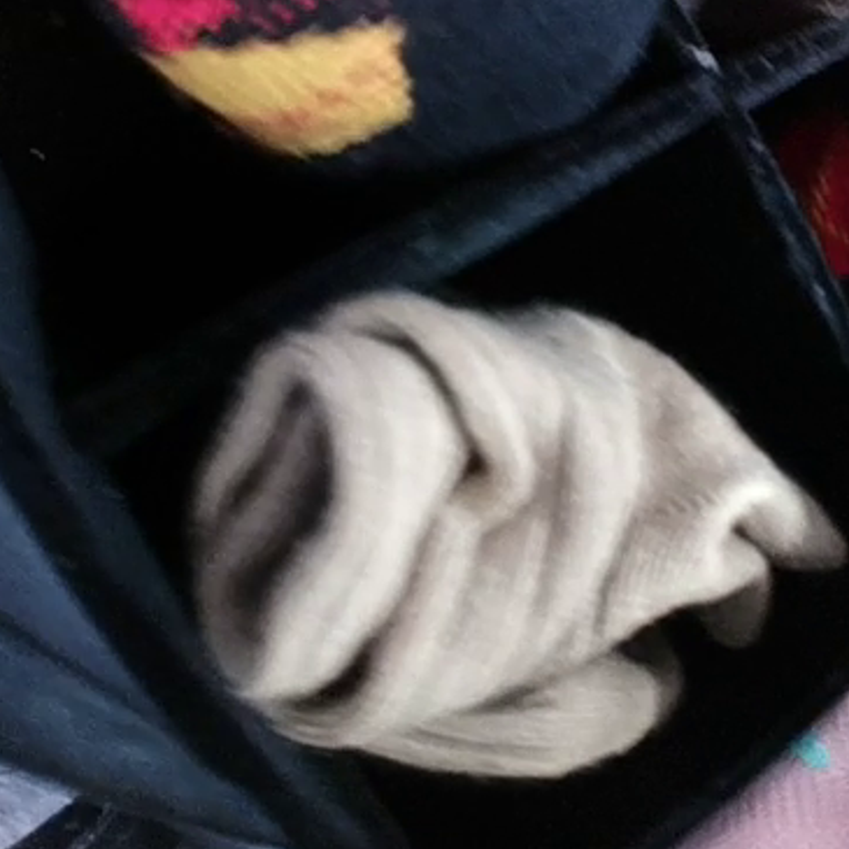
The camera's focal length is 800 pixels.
lateral offset of the sock seen at column 454, row 29 from the gripper fingers (cm)?
left: 0.9

how far is the sock seen at column 454, row 29 off the gripper line vertically in the hand cam
In cm, please.
up: 8.6

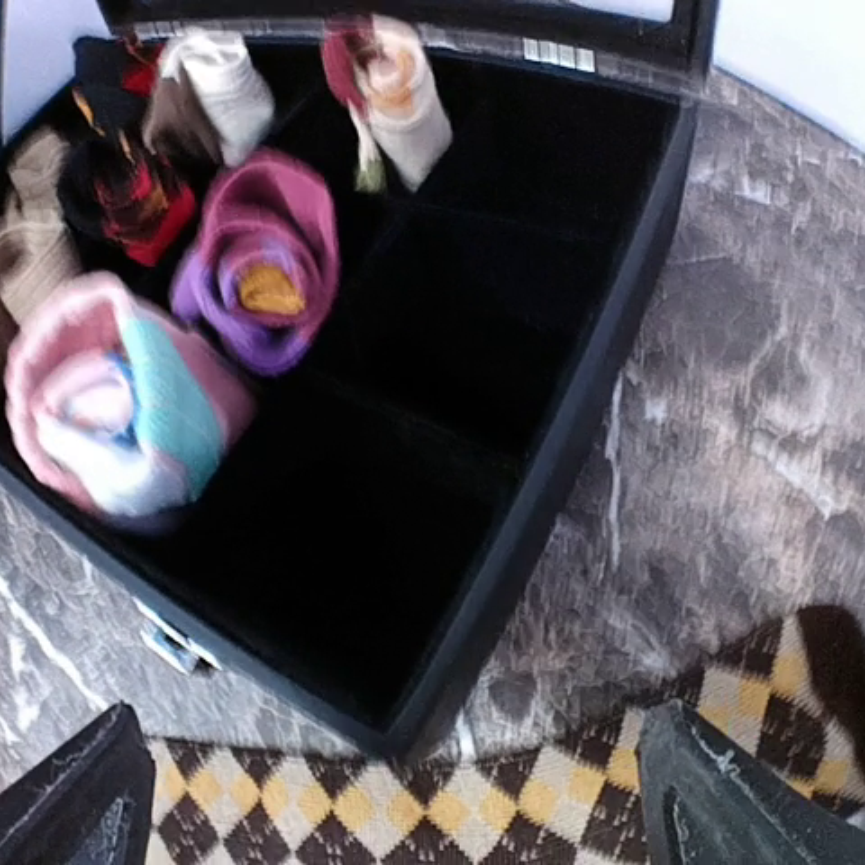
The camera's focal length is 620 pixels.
lateral offset of the brown checked sock seen at column 793, row 692 from the gripper fingers (cm)?
right: 13.4

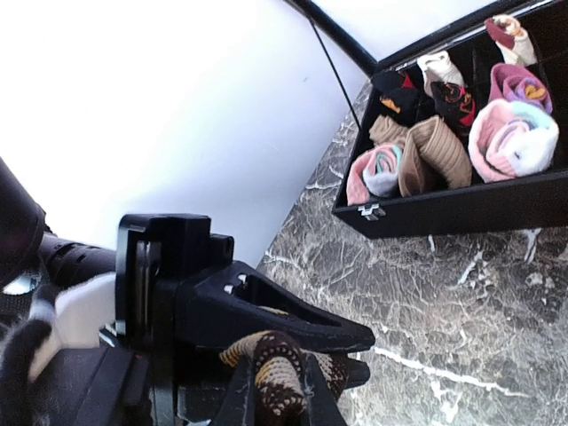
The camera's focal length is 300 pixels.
lateral offset of the black box seen at column 531, row 201 from the gripper fingers (cm)?
right: 20.4

